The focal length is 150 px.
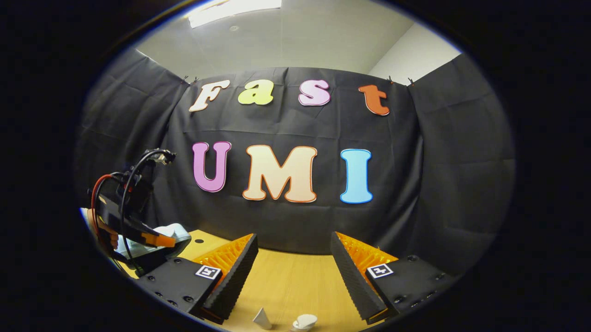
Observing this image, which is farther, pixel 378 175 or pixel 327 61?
pixel 327 61

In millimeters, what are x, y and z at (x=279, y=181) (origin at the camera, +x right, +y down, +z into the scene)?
(-79, 68, 733)

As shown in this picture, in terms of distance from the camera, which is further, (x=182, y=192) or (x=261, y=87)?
(x=261, y=87)

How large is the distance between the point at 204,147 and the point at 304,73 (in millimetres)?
888

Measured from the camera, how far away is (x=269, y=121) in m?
0.795

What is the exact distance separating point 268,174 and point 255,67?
8.628 ft

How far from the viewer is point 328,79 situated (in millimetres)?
830

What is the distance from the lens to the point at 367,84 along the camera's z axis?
0.791 meters

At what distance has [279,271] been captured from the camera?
495mm

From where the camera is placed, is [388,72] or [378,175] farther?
[388,72]

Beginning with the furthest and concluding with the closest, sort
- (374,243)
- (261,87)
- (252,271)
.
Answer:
(261,87) → (374,243) → (252,271)

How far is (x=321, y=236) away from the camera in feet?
2.232

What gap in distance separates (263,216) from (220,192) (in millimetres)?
280

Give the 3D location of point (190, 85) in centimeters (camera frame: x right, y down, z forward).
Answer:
(-97.0, -88.3, 89.0)

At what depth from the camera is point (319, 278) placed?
0.454 meters

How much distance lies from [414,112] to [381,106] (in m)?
0.281

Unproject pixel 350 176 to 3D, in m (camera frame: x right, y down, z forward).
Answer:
(0.280, 0.040, 0.714)

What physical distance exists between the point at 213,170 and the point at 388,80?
1428 mm

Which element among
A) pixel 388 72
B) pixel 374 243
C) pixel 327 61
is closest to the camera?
pixel 374 243

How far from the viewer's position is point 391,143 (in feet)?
2.336

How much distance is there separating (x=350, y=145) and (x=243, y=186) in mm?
615

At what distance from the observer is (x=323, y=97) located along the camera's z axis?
80.9 centimetres

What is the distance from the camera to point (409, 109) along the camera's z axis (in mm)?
712
